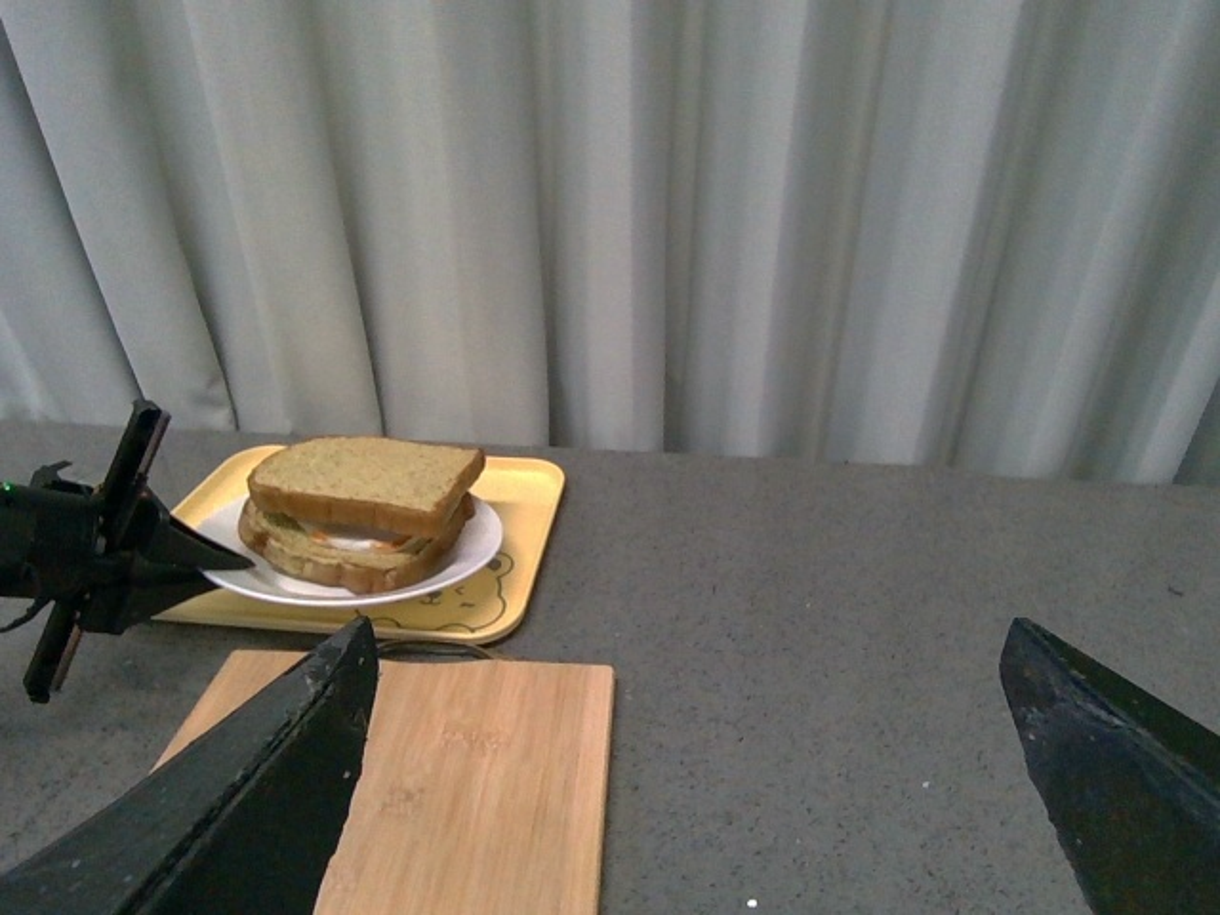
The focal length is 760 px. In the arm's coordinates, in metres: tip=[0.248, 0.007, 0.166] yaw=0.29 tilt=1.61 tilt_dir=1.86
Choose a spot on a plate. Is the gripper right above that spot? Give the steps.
Plate: pixel (481, 538)
Going straight down, the gripper lands: below the image
Offset right in the image ~ -0.106 m
Offset up in the image ~ 0.371 m
Image right, in the arm's axes = (cos(yaw), sin(yaw)) = (cos(0.29), sin(0.29)) = (0.958, 0.286)
Image up, in the arm's axes = (-sin(yaw), cos(yaw)) = (-0.286, 0.958)
Move = offset right * image right + offset up * image up = -0.106 * (0.958, 0.286) + 0.371 * (-0.286, 0.958) = (-0.208, 0.325) m
Goal = tip + move = (0.248, 0.007) + (-0.208, 0.325) = (0.040, 0.332) m
Distance to move = sqrt((-0.208)**2 + 0.325**2) = 0.386 m
Lined up (within 0.02 m)? 0.386 >= 0.02, so no
